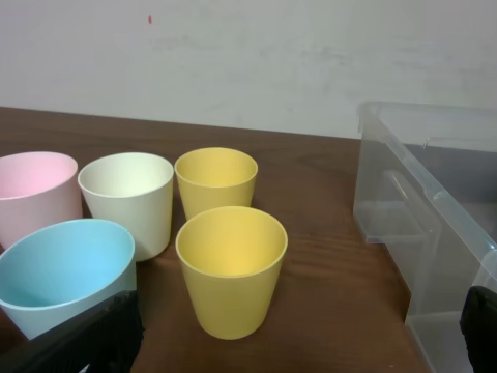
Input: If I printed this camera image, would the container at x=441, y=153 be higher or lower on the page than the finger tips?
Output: higher
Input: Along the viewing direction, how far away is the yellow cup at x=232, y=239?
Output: 27.2 cm
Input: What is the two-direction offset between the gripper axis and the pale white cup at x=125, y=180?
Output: left by 16.4 cm, then down by 6.5 cm
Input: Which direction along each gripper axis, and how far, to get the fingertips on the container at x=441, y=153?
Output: right by 17.8 cm, then down by 7.1 cm, then forward by 31.5 cm
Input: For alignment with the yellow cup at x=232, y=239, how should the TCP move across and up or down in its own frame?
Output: left by 5.1 cm, then down by 8.6 cm
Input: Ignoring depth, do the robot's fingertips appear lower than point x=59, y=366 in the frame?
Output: no
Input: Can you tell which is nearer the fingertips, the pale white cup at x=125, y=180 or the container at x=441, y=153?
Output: the pale white cup
